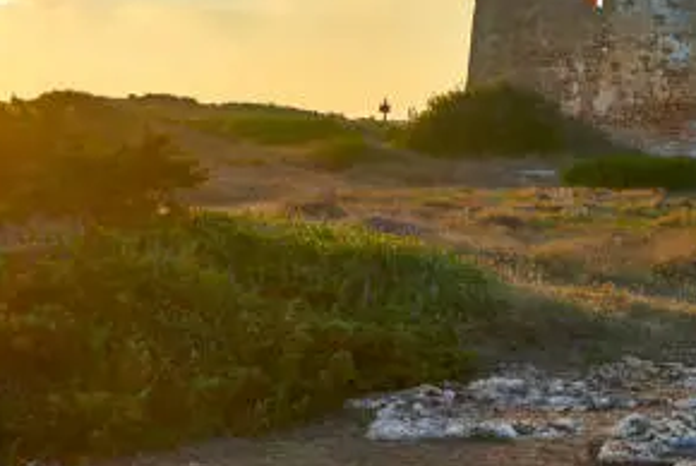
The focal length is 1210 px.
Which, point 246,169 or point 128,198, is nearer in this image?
point 128,198

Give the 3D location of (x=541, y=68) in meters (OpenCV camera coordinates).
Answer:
(4.37, -3.73, 26.95)

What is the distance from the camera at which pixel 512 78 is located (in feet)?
90.0

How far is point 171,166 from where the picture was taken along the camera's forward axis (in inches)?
345

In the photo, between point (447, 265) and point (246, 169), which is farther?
point (246, 169)

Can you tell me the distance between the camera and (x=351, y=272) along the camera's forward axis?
329 inches

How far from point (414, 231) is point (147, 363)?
7.56 meters

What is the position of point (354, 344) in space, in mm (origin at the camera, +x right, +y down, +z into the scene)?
(40, 642, 7033)

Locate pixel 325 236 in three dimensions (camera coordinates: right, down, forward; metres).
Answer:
(-0.17, 0.03, 9.35)

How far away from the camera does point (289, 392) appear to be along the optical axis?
6.50 metres

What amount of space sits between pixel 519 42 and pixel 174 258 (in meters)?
21.3

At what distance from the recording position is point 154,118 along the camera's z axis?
32.4 m

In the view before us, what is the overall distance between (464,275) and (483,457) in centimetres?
332

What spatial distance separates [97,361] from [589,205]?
1210 cm

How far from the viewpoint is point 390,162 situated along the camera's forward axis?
82.3 feet

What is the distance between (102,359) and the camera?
6.00m

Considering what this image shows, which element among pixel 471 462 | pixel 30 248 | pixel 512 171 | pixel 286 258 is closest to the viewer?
pixel 471 462

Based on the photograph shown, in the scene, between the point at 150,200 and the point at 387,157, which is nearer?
the point at 150,200

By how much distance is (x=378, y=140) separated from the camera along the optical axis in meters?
29.6

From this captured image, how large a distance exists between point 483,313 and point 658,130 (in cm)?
1778

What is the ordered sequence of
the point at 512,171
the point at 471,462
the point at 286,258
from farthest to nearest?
the point at 512,171 > the point at 286,258 > the point at 471,462

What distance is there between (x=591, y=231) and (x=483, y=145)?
1141cm

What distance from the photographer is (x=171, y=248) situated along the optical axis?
770cm
